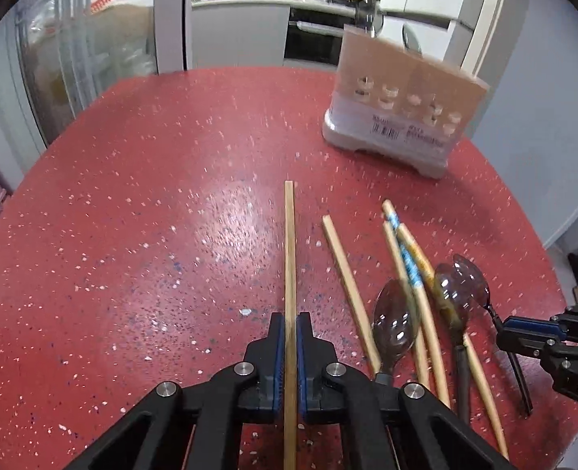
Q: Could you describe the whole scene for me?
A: A black gripper reaches over a dark red speckled surface, with a long thin wooden stick running between its jaws. To the right lie more sticks and some dark spoons, and another black gripper pokes in from the edge. A tan and whitish container stands at the back.
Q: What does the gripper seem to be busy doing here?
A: It seems to be picking up or moving a thin wooden stick.
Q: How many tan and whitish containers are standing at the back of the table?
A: There is one.
Q: How far off is pixel x=146, y=187 from whoever took this picture in inches?
A: Estimated at 8.0 inches.
Q: Check which of the red speckled table located at x=147, y=222 and pixel x=479, y=202 is farther from the camera.
A: Pixel x=479, y=202, it's more distant.
Q: Find the depth of the plain wooden chopstick located at x=290, y=242. Report lengths in inches.
A: The depth is 6.3 inches.
Q: If I'm looking through this camera, how far away is pixel x=278, y=369 in inches?
A: It's roughly 3.0 inches from the lens.
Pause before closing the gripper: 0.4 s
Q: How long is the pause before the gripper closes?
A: The pause is 0.4 s.
